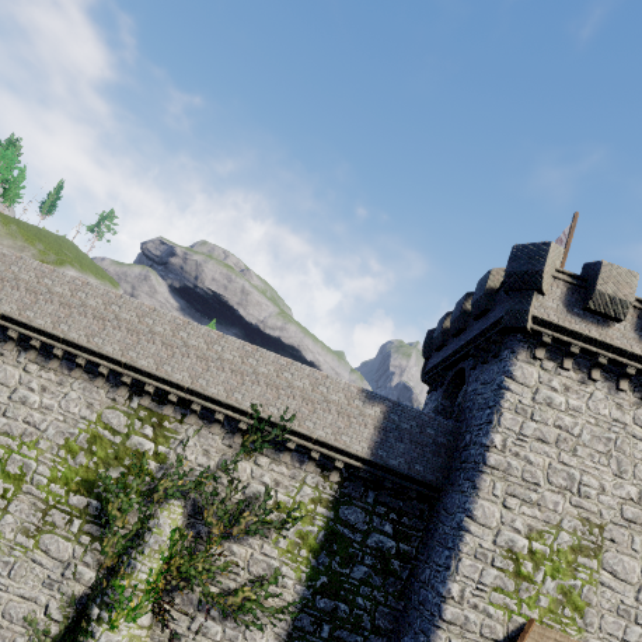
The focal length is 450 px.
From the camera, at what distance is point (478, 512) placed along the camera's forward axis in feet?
46.3

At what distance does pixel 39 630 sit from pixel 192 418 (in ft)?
29.3

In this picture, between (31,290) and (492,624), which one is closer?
(492,624)

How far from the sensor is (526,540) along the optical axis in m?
13.9

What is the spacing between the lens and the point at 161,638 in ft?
47.7

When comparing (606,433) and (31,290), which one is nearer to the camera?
(606,433)

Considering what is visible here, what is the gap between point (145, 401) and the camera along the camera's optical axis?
56.2 feet

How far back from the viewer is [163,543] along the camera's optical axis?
15173mm

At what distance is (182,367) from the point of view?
17392mm

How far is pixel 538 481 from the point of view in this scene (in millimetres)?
14594

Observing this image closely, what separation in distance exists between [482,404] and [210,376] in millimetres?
10325

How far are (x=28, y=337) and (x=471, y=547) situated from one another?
59.9ft

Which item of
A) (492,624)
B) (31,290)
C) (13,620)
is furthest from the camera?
(31,290)

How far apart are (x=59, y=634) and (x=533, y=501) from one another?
55.5 ft

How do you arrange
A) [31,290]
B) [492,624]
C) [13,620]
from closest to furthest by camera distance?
[492,624], [13,620], [31,290]

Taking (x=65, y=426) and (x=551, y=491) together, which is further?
(x=65, y=426)

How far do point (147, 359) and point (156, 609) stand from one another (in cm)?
920

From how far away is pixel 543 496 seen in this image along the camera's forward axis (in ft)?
47.4

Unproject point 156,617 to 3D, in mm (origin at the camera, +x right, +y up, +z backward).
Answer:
(-5794, -10459, -14436)

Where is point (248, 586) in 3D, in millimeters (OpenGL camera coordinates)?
(-2659, -9804, -15356)

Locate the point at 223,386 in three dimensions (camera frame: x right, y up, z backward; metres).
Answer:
(-3.86, -2.66, -17.28)

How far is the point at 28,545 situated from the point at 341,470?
1192 cm

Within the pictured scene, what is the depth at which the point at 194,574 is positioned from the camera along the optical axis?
590 inches
